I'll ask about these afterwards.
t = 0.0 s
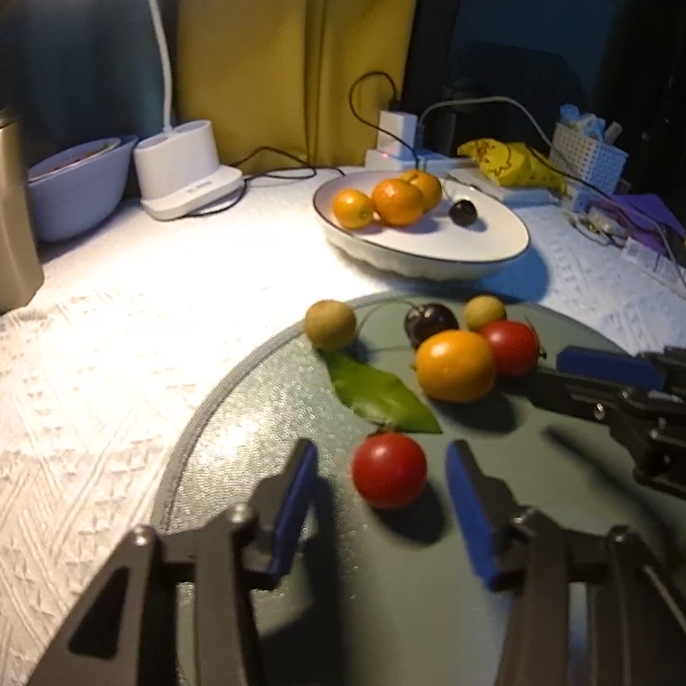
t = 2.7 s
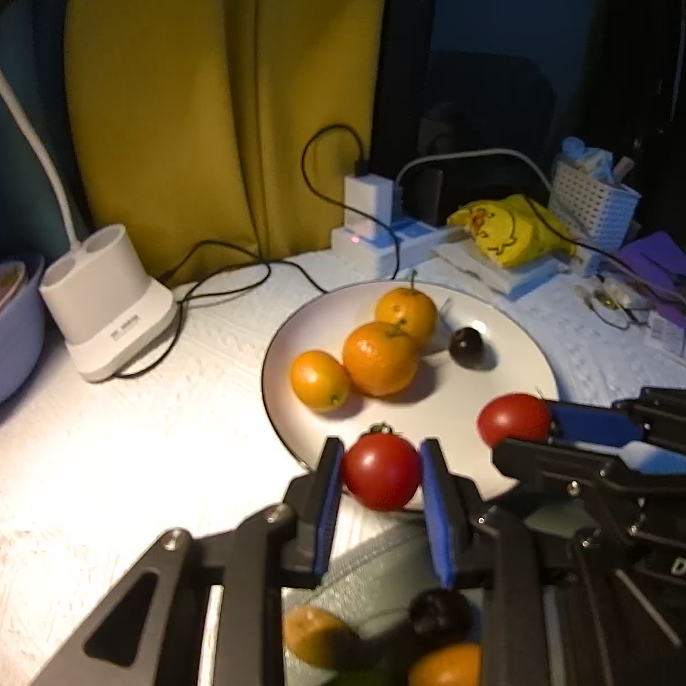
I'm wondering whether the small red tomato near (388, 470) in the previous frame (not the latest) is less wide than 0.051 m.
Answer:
yes
